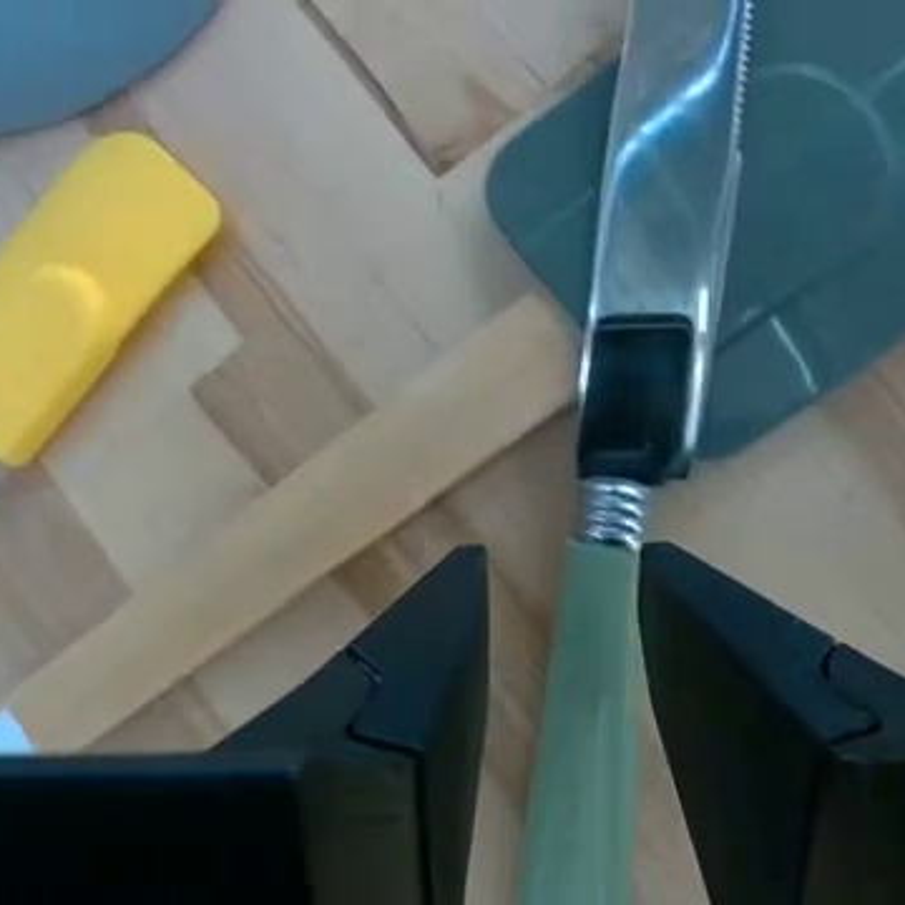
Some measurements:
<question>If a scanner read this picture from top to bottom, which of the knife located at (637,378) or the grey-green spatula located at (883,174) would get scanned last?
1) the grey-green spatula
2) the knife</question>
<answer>2</answer>
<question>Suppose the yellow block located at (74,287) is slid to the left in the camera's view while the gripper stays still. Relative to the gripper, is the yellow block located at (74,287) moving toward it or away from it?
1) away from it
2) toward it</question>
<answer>1</answer>
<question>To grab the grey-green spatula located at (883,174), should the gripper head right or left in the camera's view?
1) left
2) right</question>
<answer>2</answer>
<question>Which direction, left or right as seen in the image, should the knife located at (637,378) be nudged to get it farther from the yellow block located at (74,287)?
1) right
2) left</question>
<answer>1</answer>
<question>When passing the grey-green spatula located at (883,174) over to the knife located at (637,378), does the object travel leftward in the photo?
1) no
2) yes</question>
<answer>2</answer>
